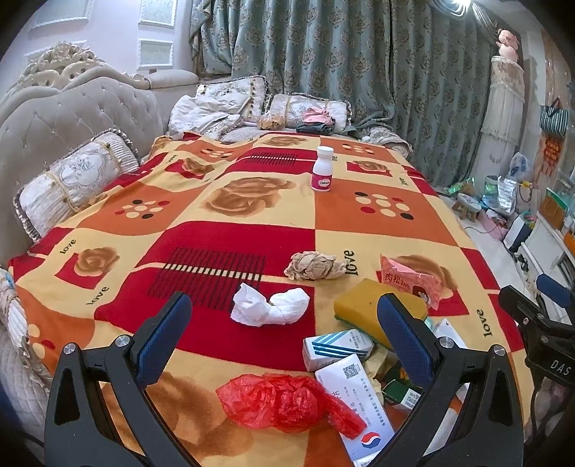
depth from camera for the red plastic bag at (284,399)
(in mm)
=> About 145 millimetres.
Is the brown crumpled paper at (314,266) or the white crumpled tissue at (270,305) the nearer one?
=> The white crumpled tissue.
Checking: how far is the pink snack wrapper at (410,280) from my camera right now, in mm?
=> About 217 millimetres.
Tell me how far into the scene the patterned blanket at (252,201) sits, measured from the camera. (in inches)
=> About 18.4 inches.
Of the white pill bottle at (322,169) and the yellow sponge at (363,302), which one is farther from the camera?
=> The white pill bottle.
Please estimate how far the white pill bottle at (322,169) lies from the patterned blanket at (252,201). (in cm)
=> About 18.2 centimetres.
